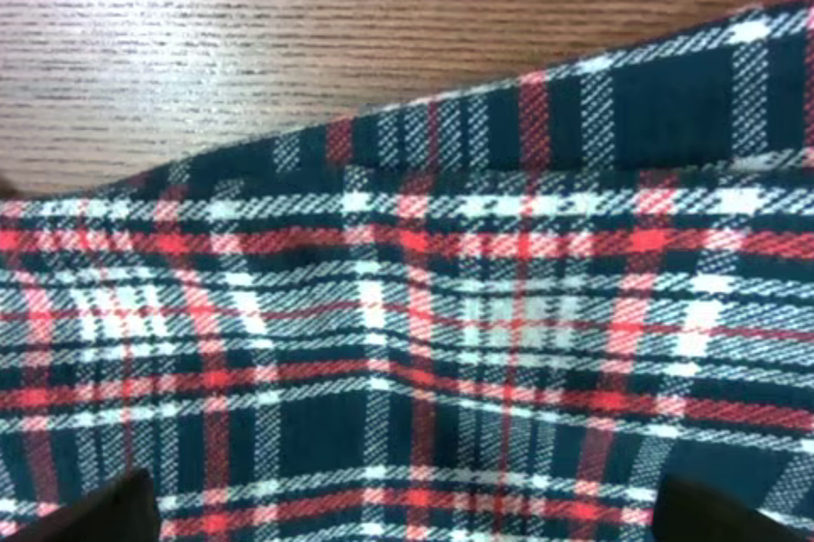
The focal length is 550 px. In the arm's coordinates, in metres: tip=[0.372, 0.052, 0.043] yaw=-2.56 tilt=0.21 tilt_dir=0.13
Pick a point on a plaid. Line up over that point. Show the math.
Plaid: pixel (482, 301)
Going straight down, the gripper lands at: (454, 373)
Offset right in the image ≈ 0.007 m
Offset up in the image ≈ 0.021 m
Image right, in the arm's axes = (cos(yaw), sin(yaw)) = (cos(-2.56), sin(-2.56)) = (-0.836, -0.549)
Image up, in the arm's axes = (-sin(yaw), cos(yaw)) = (0.549, -0.836)
Move = offset right × image right + offset up × image up = 0.007 × (-0.836, -0.549) + 0.021 × (0.549, -0.836) = (0.006, -0.021) m
Target = tip + move = (0.372, 0.052) + (0.006, -0.021) = (0.378, 0.031) m
Distance to move = √(0.006² + (-0.021)²) = 0.022 m
Already lined up (within 0.02 m)? 0.022 ≥ 0.02, so no
